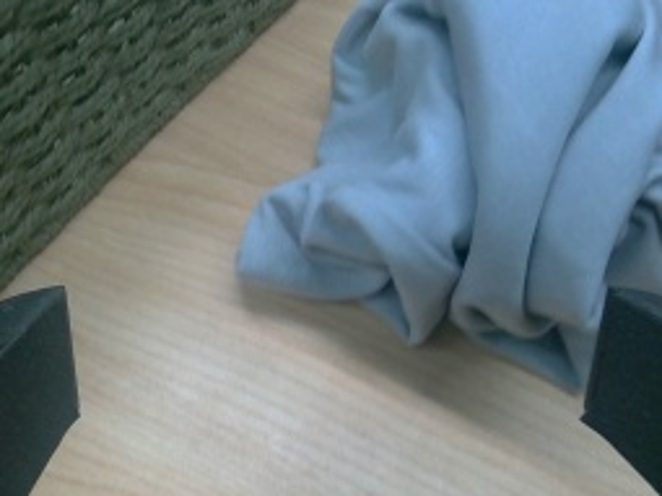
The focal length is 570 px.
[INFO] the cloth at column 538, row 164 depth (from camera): 0.132 meters
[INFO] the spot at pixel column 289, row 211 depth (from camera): 0.174 meters
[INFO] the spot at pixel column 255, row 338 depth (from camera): 0.181 meters
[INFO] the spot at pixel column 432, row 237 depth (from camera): 0.142 meters
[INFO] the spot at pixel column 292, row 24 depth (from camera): 0.286 meters
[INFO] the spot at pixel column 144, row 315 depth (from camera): 0.183 meters
